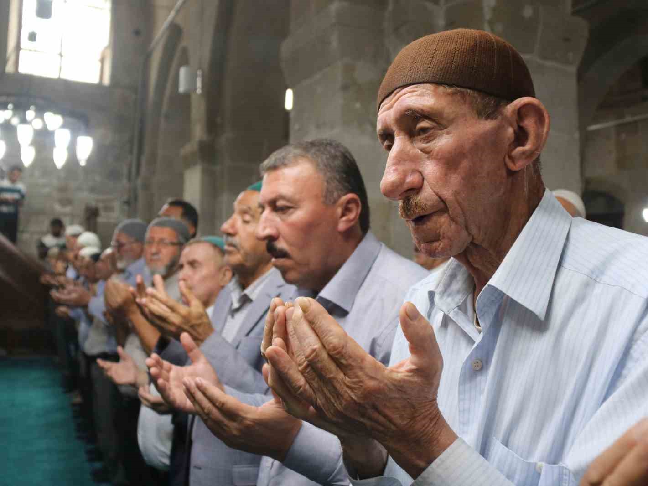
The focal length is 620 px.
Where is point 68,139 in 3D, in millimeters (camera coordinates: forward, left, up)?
(8978, 3740, 1513)

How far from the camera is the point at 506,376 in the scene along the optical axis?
107 cm

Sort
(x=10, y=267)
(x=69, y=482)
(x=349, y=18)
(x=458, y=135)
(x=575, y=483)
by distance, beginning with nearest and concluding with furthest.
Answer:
(x=575, y=483) → (x=458, y=135) → (x=349, y=18) → (x=69, y=482) → (x=10, y=267)

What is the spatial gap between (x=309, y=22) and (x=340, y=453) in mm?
3020

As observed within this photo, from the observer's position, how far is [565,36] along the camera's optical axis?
3346 millimetres

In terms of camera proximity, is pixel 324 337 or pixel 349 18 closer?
pixel 324 337

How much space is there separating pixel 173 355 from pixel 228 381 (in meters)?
0.52

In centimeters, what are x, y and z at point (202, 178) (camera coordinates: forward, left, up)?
(738, 146, 78)

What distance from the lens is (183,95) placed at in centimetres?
1197

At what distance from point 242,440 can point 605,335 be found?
0.95 m

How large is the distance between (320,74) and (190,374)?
242cm

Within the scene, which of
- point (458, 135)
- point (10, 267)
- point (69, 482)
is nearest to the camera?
point (458, 135)

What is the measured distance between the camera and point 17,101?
8.73m

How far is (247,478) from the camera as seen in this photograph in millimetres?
2121

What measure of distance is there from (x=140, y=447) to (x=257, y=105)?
5046mm

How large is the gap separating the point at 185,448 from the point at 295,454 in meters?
1.22

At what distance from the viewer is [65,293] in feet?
15.2

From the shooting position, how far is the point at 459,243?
3.96 feet

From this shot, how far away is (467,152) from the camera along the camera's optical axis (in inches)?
46.2

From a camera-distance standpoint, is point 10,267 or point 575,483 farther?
point 10,267

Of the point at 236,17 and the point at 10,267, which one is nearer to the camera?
the point at 236,17

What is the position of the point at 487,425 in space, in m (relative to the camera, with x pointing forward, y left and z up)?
(1.08, -0.28, -0.32)

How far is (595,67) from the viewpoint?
8.66m
